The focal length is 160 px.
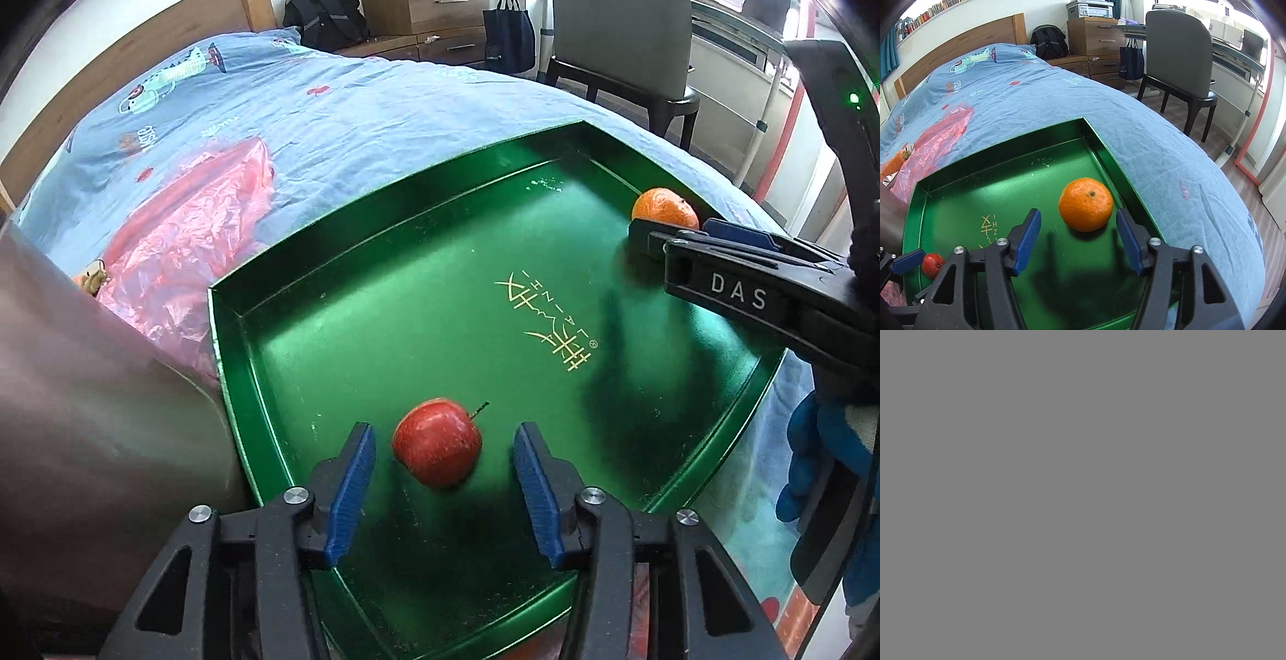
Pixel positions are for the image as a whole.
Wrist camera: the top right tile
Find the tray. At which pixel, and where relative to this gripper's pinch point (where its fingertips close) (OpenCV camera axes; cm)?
[1007,188], offset (-8.6, -1.5, 4.3)

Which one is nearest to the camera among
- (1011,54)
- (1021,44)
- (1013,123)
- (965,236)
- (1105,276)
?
(1105,276)

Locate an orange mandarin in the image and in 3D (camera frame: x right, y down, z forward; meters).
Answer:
(1086, 204), at (0.006, 0.026, 0.114)

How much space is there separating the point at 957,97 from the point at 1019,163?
2.246 feet

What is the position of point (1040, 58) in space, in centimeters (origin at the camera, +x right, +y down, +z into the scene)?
(-34.6, -103.4, 113.6)

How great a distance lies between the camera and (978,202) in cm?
16.1

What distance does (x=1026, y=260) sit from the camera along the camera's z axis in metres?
0.076

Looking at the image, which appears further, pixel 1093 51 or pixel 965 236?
pixel 1093 51

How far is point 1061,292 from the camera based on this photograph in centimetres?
9.9

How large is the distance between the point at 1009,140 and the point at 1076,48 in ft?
5.183

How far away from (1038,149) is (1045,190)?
0.219ft

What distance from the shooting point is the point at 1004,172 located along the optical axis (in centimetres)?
18.8

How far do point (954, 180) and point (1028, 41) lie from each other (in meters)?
1.596

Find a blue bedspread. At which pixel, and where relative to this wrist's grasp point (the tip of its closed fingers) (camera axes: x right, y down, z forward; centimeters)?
[1032,101], offset (-10.4, -19.0, 18.7)

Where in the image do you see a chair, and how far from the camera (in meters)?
(1179, 64), 0.520 meters

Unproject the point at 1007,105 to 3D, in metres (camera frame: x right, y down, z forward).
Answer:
(-0.169, -0.156, 0.326)

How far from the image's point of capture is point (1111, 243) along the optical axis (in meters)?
0.125

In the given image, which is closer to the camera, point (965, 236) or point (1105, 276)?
point (1105, 276)

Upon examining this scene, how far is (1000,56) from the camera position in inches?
31.21

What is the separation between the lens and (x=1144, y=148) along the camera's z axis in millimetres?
182

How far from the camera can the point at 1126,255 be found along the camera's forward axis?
11.6 cm
